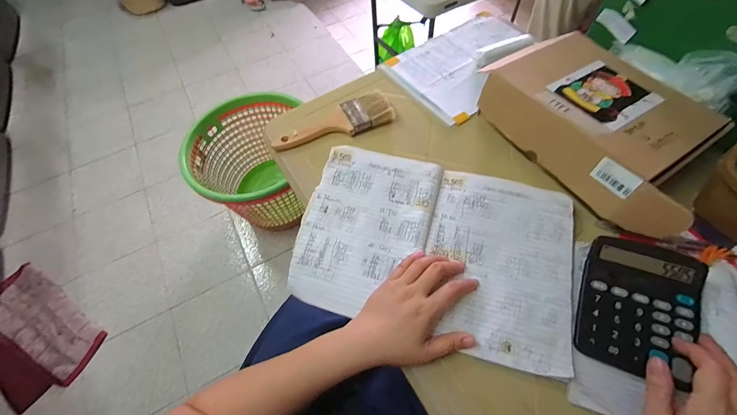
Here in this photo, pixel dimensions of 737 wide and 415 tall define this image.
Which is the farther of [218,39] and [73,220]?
[218,39]

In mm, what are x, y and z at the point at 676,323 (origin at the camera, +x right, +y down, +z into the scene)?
(342, 128, 357)

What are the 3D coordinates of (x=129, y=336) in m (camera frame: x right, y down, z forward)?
(-0.802, 0.432, 1.080)

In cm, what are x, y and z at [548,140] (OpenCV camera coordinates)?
(26.0, -9.6, 46.2)

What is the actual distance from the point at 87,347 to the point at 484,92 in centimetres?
140.0

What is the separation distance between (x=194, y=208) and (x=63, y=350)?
0.61 meters

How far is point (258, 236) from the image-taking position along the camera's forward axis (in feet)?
4.07

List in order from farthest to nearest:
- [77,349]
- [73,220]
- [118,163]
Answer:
[118,163], [73,220], [77,349]

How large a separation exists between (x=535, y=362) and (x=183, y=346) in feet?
3.59

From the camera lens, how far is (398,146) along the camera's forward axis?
0.56m

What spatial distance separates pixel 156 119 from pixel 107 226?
621 mm

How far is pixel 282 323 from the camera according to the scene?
584 mm

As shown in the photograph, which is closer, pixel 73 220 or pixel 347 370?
pixel 347 370

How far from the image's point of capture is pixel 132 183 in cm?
140.7

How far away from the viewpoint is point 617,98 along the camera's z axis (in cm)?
45.6

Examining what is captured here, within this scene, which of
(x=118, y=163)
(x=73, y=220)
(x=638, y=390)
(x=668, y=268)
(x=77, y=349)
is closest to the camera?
(x=638, y=390)

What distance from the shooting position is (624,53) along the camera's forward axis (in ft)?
1.81

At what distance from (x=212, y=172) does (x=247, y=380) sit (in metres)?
1.02

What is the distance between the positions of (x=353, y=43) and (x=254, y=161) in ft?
3.98

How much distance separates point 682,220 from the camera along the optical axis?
0.37 meters

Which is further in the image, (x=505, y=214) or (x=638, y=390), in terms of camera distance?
(x=505, y=214)

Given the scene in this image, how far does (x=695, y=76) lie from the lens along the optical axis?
46.6cm

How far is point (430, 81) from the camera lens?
621 millimetres
